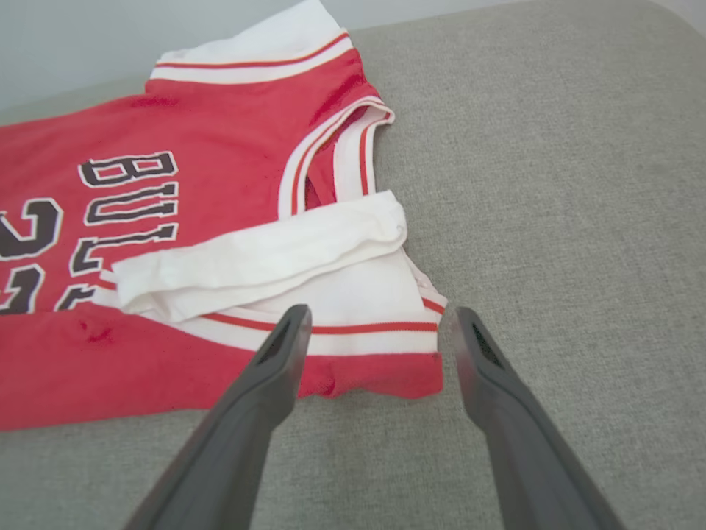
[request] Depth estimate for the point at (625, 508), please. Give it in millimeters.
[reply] 124 millimeters
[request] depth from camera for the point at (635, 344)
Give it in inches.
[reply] 5.9 inches
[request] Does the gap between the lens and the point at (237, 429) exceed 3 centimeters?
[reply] Yes
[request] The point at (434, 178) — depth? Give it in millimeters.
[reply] 209 millimeters
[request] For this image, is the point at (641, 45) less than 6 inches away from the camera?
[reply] No
